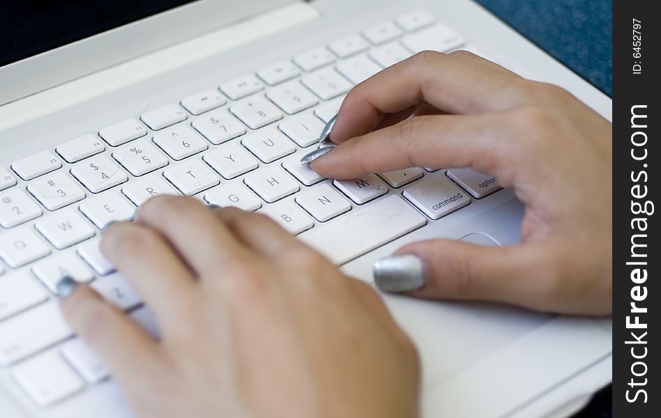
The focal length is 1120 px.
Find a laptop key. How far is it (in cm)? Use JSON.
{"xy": [47, 379], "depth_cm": 34.9}
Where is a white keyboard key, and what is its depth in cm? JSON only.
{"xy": [364, 230], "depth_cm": 39.9}
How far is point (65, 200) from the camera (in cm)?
40.0
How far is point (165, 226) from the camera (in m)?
0.366
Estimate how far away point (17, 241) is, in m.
0.384
